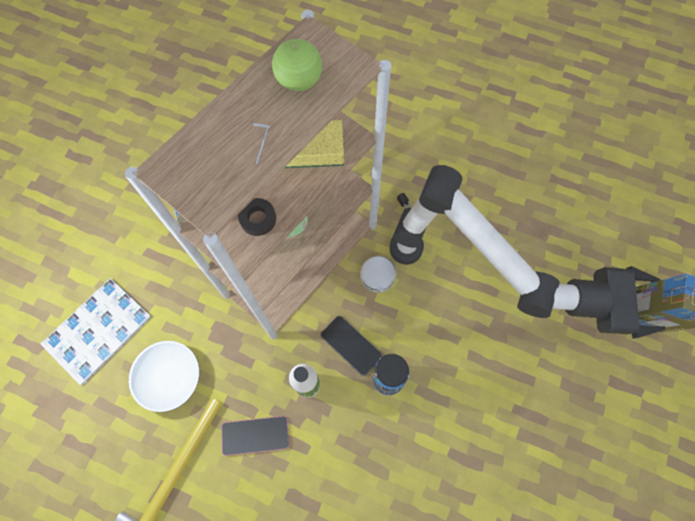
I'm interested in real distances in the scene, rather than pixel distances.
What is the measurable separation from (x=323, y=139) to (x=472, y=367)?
0.63m

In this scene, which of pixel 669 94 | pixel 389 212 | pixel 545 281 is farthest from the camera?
pixel 669 94

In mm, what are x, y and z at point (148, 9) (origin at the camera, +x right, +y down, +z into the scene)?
(-605, -766, 1613)

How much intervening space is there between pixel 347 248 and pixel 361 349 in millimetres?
255

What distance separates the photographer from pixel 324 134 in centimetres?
93.8

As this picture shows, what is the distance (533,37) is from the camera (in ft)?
5.10

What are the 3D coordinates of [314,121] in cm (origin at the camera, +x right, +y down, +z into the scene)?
(-4.8, -20.2, 76.5)

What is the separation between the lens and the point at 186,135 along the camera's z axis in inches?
29.88

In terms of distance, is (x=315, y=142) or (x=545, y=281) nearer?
(x=315, y=142)

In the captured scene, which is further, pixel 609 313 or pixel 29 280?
pixel 29 280

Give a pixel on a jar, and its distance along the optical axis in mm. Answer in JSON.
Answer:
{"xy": [390, 374], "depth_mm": 1078}

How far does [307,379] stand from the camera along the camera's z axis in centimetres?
106.8

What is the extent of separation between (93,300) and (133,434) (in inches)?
13.24

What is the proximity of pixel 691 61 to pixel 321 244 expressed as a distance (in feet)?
4.06

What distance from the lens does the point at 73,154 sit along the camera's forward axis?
1435mm

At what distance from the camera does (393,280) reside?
1262 millimetres

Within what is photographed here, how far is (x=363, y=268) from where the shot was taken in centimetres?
127.0

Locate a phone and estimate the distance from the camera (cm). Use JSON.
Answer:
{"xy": [351, 345], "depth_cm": 123.3}

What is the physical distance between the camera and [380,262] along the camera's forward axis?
1275mm

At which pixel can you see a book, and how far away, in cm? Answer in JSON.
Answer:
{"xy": [95, 332], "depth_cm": 124.6}
